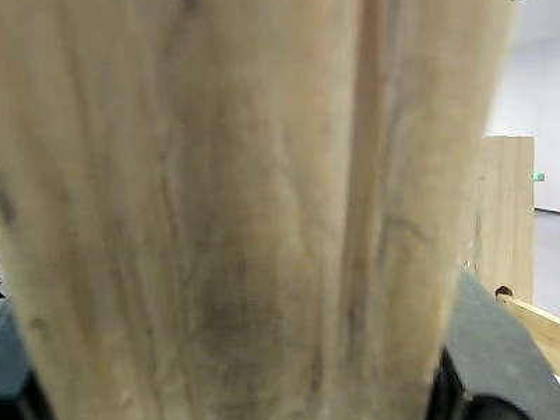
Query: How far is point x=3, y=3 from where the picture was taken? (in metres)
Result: The camera is 0.038 m from point x=3, y=3.
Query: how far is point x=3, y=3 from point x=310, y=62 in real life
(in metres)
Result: I get 0.031 m.
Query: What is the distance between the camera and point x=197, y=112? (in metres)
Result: Maybe 0.045 m.
